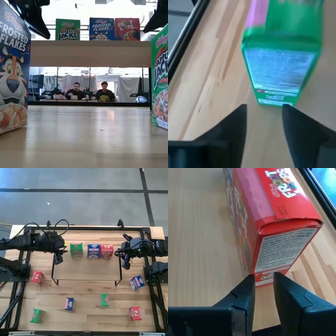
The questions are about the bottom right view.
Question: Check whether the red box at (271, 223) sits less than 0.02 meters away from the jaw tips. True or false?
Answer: False

